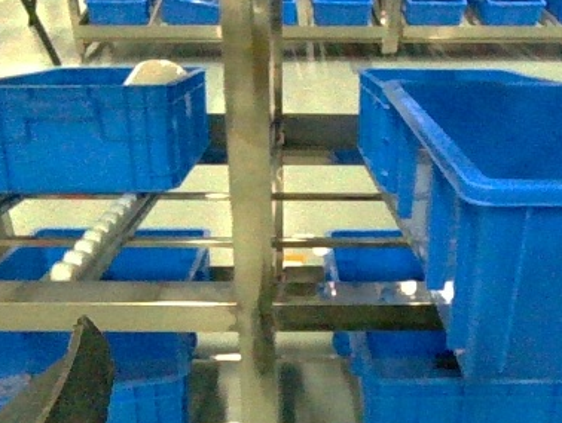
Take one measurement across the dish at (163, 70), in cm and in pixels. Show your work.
True span ≈ 10.7 cm
Endpoints: (131, 72), (184, 70)
Apparent span = √((184 − 131)² + (72 − 70)²) = 53 px
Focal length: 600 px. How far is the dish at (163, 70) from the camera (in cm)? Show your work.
Distance = focal length × true span ÷ apparent span = 600 × 10.7 ÷ 53 = 121.1 cm
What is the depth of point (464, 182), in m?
0.422
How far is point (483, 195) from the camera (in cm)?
40.9
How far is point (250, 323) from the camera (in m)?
0.635
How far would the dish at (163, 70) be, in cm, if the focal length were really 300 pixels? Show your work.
Distance = focal length × true span ÷ apparent span = 300 × 10.7 ÷ 53 = 60.6 cm
